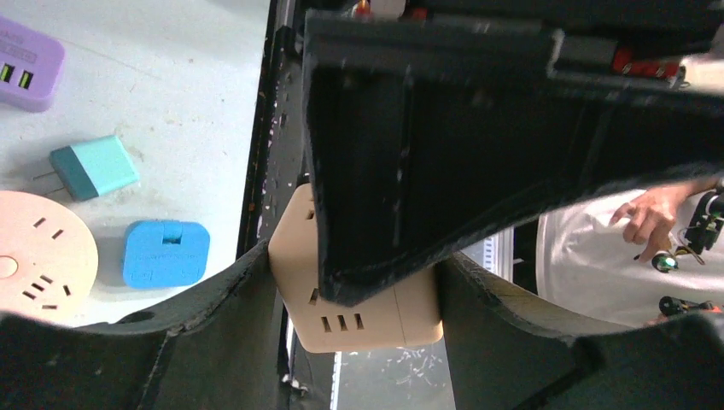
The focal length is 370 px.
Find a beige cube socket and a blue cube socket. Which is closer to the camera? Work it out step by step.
Beige cube socket: pixel (393, 320), depth ≈ 13.3 cm
Blue cube socket: pixel (166, 243), depth ≈ 30.5 cm
Comparison: 13.3 < 30.5
Answer: beige cube socket
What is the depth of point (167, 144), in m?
0.335
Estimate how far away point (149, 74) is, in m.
0.329
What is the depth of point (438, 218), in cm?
9.4
